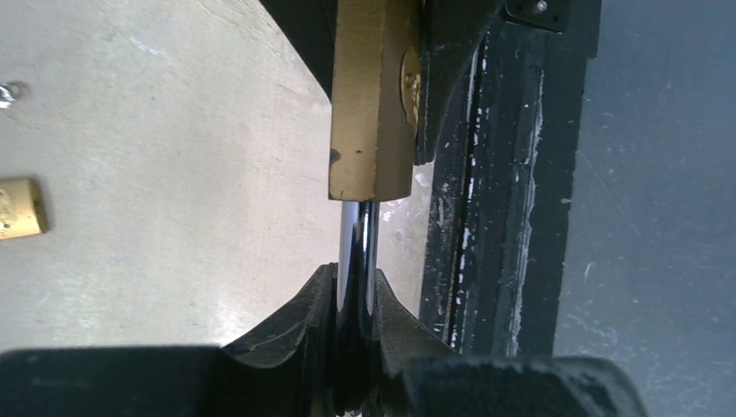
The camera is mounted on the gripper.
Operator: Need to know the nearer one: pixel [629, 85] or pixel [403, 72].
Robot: Going with pixel [403, 72].
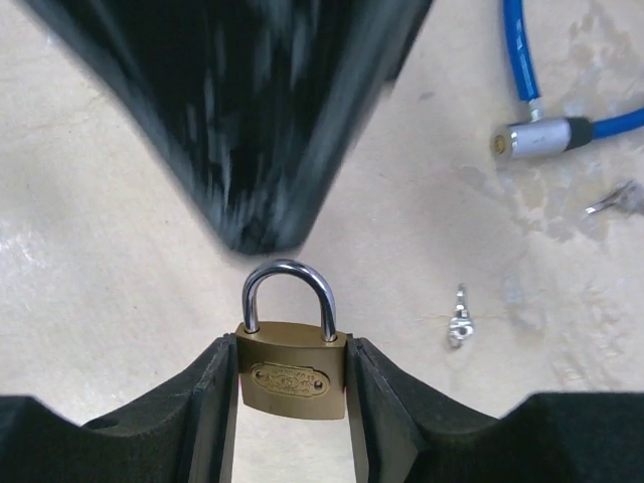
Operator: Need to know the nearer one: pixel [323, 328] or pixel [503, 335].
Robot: Going with pixel [323, 328].
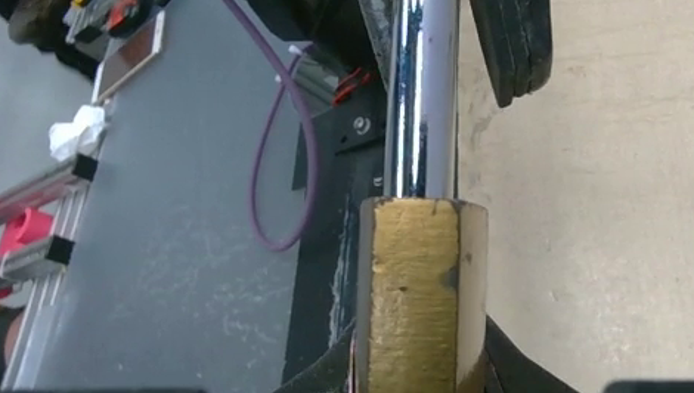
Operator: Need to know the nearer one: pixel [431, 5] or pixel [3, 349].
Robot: Going with pixel [431, 5].
